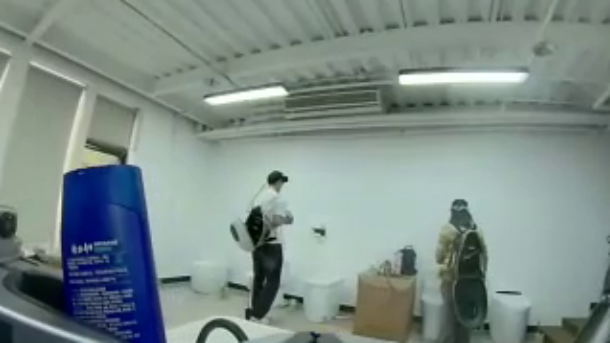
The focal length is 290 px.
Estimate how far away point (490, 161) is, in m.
3.309
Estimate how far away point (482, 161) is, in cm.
334.4
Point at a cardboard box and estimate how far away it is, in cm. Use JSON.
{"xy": [386, 299], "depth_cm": 280.3}
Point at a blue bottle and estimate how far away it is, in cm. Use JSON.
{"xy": [104, 221], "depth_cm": 13.7}
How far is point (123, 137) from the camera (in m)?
3.621
